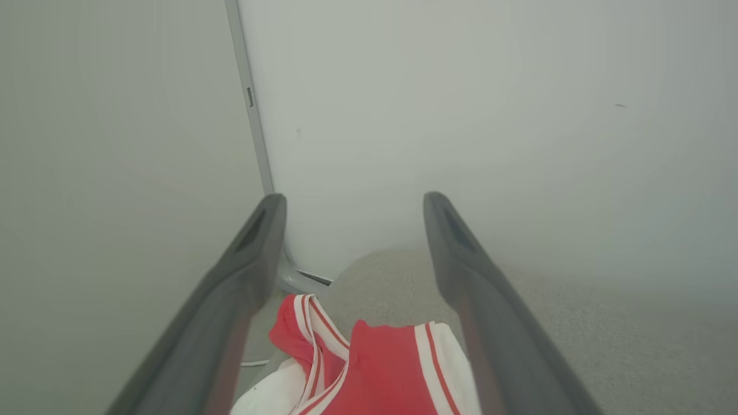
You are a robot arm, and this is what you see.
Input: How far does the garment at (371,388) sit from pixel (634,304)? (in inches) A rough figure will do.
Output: About 12 in
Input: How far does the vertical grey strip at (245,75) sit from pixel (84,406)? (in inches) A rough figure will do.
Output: About 24 in
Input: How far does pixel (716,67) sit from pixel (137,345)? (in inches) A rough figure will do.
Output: About 35 in
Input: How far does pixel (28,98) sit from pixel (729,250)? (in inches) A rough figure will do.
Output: About 35 in
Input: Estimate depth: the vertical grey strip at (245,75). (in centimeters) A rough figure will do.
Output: About 66 cm
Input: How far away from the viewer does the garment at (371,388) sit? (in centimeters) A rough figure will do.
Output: About 25 cm
